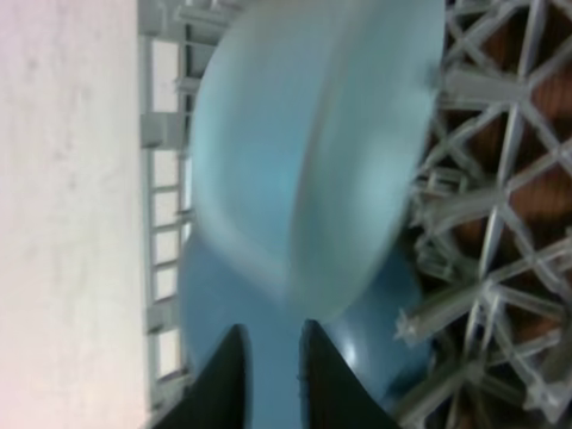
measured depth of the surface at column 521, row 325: 0.217 meters
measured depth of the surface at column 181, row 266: 0.293 meters
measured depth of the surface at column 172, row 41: 0.343 meters
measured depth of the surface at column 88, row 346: 0.483 meters
